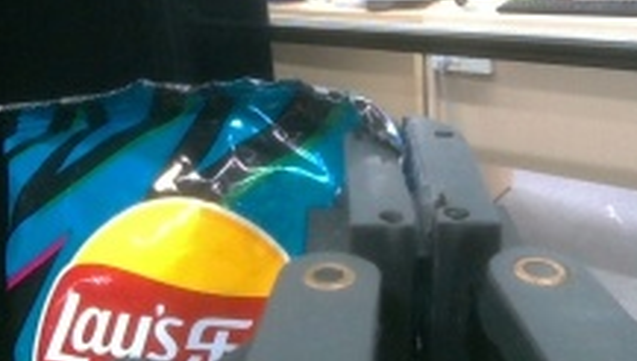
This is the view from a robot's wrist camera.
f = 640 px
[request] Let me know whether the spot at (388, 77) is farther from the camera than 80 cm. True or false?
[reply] true
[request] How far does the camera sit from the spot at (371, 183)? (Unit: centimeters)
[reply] ~9.3 cm
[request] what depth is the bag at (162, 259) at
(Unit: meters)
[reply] ~0.122 m
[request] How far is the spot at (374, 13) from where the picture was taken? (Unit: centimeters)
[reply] ~169.1 cm
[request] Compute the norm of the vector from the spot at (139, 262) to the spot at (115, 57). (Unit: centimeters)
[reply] ~147.4 cm
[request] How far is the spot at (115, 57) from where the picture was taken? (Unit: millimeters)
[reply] ~1497 mm
